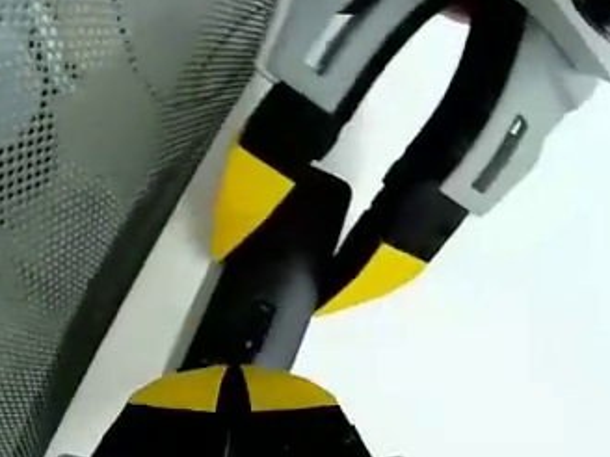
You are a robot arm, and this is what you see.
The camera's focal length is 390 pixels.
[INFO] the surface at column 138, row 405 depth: 79 millimetres
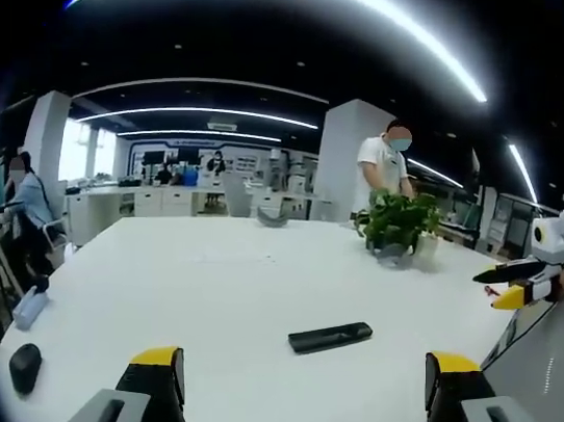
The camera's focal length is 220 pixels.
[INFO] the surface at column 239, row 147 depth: 5212 millimetres
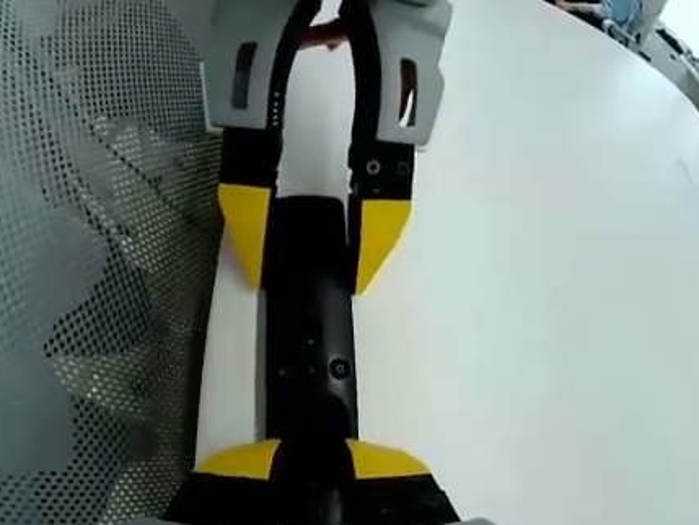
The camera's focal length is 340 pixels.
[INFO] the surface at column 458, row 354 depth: 153 millimetres
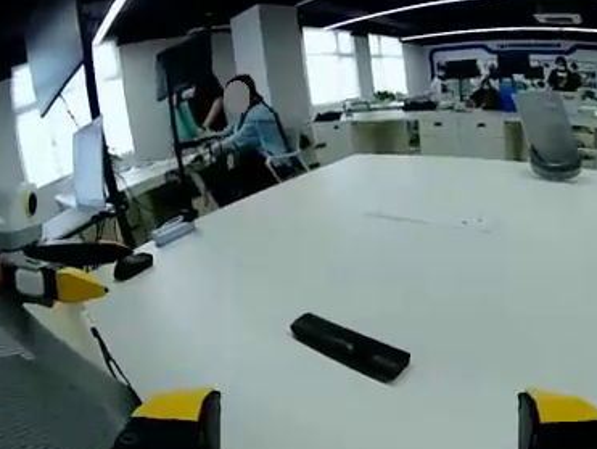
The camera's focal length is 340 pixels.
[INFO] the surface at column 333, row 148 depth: 3542 millimetres
